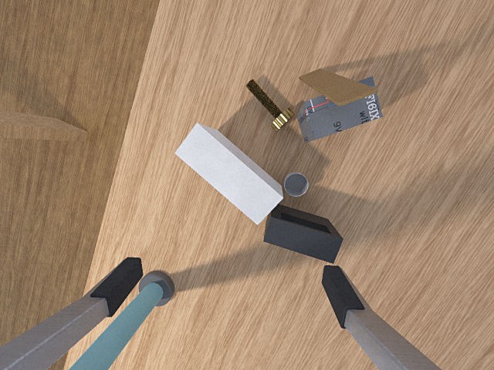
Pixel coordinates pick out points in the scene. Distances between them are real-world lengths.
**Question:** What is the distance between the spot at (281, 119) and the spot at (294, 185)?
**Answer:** 14.0 cm

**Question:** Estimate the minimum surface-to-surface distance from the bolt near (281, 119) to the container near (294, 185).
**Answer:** 8.7 cm

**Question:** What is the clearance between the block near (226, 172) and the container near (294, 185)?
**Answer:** 0.5 cm

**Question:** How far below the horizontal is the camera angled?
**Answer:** 77°

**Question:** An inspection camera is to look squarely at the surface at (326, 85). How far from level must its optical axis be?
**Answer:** 28°

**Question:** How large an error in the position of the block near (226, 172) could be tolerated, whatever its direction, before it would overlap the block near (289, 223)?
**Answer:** 0.9 cm

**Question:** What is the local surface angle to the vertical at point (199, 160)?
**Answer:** 90°

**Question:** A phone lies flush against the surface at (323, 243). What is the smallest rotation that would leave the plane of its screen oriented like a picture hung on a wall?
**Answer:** 90°

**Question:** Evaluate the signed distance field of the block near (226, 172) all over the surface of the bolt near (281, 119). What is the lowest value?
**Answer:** 7.6 cm

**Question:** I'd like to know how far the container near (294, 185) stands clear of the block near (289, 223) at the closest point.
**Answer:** 3.5 cm

